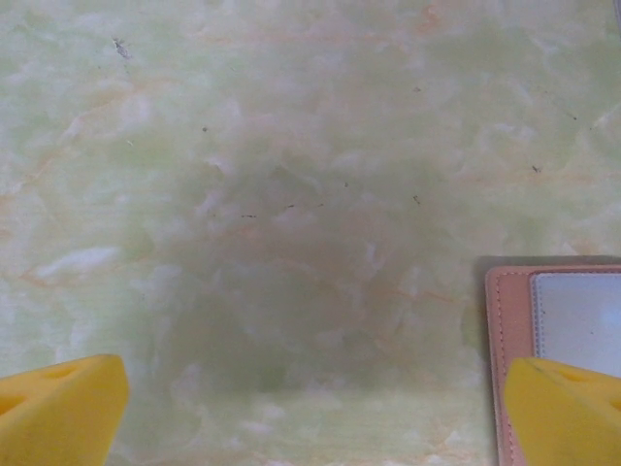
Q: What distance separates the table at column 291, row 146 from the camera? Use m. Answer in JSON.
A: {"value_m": 0.155}
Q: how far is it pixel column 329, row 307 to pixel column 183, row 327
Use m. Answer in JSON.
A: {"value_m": 0.055}
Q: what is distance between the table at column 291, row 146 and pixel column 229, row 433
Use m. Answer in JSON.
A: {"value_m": 0.111}
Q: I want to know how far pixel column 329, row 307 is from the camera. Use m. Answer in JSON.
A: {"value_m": 0.145}
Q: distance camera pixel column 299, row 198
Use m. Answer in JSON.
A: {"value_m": 0.152}
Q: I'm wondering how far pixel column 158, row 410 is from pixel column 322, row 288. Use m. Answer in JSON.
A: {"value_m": 0.074}
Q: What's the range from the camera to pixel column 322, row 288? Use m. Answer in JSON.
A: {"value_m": 0.146}
